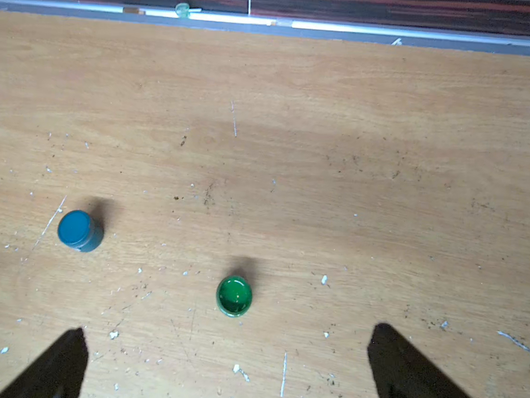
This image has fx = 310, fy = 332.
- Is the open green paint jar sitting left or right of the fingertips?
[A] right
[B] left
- [A] right
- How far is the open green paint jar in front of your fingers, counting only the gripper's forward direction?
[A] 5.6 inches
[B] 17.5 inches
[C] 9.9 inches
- [A] 5.6 inches
